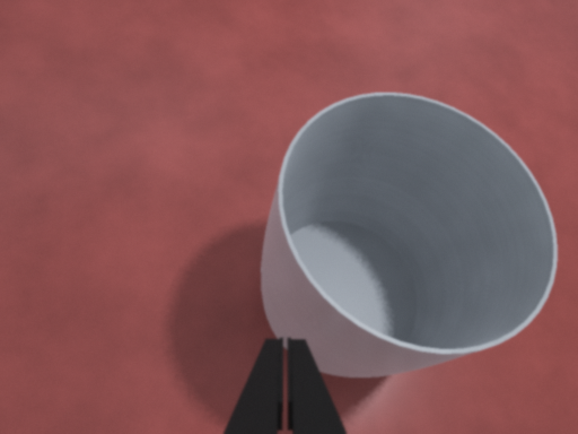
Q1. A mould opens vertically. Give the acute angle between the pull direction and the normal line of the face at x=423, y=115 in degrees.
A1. 90

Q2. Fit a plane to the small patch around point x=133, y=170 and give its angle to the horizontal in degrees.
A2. 0

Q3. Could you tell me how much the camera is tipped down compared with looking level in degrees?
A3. 61

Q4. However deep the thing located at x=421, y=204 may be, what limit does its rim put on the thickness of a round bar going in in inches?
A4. 4.1

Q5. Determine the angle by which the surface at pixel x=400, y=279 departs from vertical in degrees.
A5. 90

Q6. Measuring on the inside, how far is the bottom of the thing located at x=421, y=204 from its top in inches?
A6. 4.2

